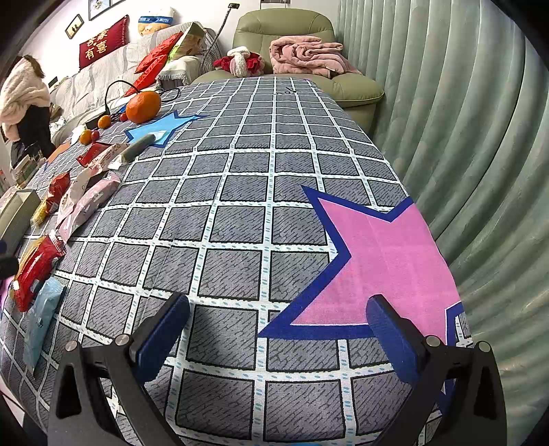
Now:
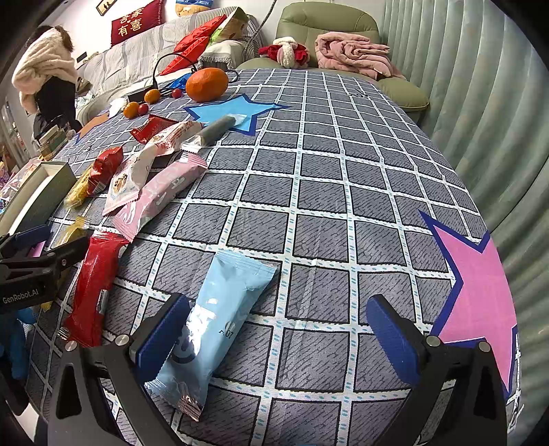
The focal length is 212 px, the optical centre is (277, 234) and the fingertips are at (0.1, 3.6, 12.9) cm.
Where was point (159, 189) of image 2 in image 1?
[85, 203]
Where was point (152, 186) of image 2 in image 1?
[82, 201]
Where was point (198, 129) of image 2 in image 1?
[123, 149]
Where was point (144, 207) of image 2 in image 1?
[75, 217]
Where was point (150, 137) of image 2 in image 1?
[90, 161]
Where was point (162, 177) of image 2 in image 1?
[89, 193]
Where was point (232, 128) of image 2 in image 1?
[151, 144]
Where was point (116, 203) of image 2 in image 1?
[62, 217]
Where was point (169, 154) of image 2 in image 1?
[98, 173]
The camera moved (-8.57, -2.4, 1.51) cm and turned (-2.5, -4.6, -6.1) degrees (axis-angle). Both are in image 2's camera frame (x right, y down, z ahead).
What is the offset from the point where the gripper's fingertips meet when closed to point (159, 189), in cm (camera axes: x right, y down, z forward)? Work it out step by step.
In image 1: (85, 203)
Lens distortion: too large to triangulate
Depth ≈ 14.6 cm
Right of the camera ≈ -9.3 cm
Down from the camera ≈ -3.5 cm
From the fingertips = (right, down, depth) − fingertips = (-9.3, -3.5, 14.6) − (0.1, 3.6, 12.9) = (-9.4, -7.1, 1.7) cm
If I closed now, would that point be between the fingertips? no
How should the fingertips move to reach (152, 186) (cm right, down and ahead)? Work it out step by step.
In image 1: (82, 201)
Lens distortion: too large to triangulate
Depth ≈ 15.0 cm
Right of the camera ≈ -10.3 cm
Down from the camera ≈ -4.0 cm
From the fingertips = (right, down, depth) − fingertips = (-10.3, -4.0, 15.0) − (0.1, 3.6, 12.9) = (-10.4, -7.6, 2.1) cm
If I closed now, would that point be between the fingertips? no
